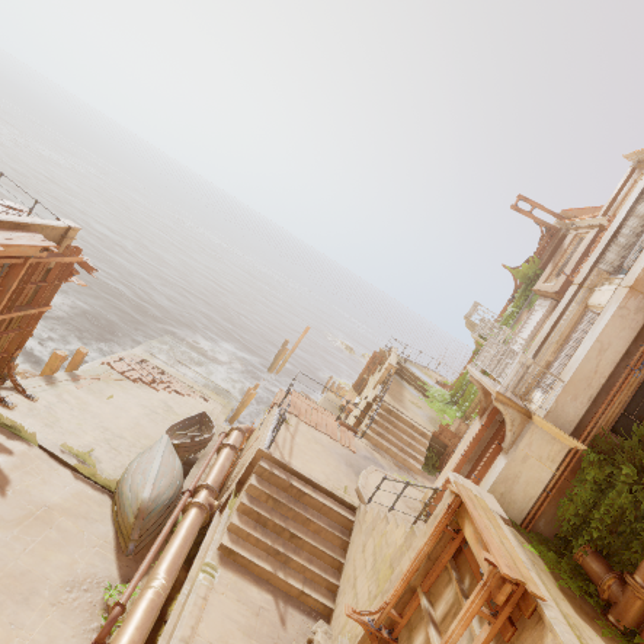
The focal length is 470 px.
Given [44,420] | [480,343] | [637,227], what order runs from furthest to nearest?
[480,343] → [44,420] → [637,227]

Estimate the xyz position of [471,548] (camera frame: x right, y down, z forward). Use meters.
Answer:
(2.15, 3.19, 6.85)

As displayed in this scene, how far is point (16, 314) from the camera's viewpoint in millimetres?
13938

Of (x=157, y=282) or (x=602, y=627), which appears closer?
(x=602, y=627)

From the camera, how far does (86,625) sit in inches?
380

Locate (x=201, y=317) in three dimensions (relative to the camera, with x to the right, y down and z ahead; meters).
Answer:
(-12.08, -0.65, 47.70)

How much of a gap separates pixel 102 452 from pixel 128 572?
16.2 feet

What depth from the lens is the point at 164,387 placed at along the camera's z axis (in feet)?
83.7

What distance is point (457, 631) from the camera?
6112mm

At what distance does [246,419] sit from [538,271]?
68.5ft

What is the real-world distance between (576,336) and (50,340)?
2565 centimetres

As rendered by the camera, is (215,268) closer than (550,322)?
No

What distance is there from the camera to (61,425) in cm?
1531

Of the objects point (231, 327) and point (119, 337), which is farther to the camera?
point (231, 327)

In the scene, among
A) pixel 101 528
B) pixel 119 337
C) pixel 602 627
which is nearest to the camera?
pixel 602 627

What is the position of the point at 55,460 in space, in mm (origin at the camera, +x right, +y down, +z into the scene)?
(-7257, 3704, 13514)

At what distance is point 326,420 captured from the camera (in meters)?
17.6

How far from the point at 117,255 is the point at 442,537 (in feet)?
164

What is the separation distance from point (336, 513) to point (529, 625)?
7125 millimetres

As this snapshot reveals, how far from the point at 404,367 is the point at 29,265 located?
21.7 meters

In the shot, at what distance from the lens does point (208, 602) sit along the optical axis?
9.32 meters

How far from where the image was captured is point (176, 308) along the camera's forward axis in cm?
4557

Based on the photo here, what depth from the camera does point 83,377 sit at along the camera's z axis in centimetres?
2012
